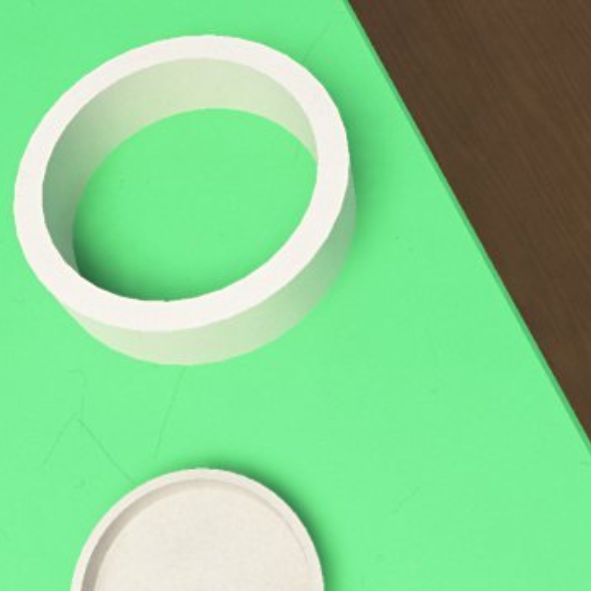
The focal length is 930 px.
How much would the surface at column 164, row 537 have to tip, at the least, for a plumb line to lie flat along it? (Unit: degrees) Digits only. 90
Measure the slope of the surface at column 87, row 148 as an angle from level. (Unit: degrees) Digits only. 90
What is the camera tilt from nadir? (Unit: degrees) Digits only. 26
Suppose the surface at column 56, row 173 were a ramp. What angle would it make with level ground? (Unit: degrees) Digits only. 90
